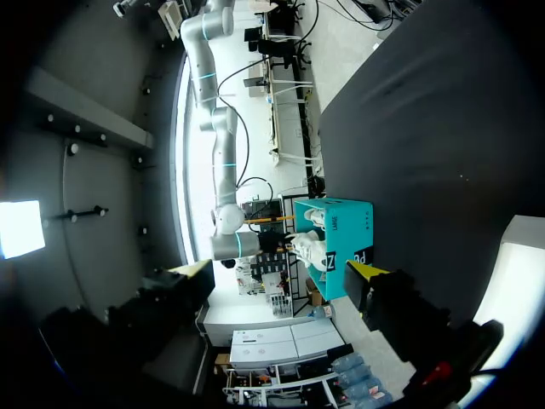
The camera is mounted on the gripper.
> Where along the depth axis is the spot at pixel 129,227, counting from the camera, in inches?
Maybe 91.9in.
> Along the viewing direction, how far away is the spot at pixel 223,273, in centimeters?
The depth is 340.4cm.
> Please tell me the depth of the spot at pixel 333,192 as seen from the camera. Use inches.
Looks like 29.9in.
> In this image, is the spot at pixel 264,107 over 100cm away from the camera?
yes
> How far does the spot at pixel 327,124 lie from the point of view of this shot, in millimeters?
Approximately 722mm.
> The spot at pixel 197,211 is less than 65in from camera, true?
no
